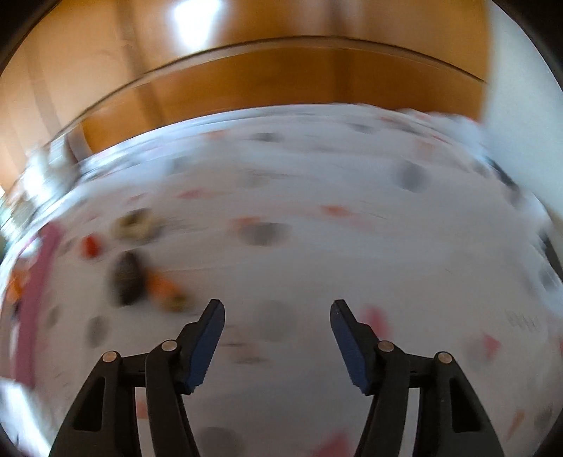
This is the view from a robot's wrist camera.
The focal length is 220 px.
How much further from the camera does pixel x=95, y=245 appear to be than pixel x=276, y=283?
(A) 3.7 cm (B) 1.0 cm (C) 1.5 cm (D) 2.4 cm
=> A
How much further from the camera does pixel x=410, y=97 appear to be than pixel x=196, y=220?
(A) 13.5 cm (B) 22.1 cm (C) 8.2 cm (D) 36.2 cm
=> C
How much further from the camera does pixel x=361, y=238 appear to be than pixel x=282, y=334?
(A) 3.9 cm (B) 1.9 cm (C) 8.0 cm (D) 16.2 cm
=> A
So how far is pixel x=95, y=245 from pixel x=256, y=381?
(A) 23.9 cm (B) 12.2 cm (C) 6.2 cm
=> A
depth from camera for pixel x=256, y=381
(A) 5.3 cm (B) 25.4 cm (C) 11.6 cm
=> C
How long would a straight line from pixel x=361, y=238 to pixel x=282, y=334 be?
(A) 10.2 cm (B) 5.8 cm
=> A
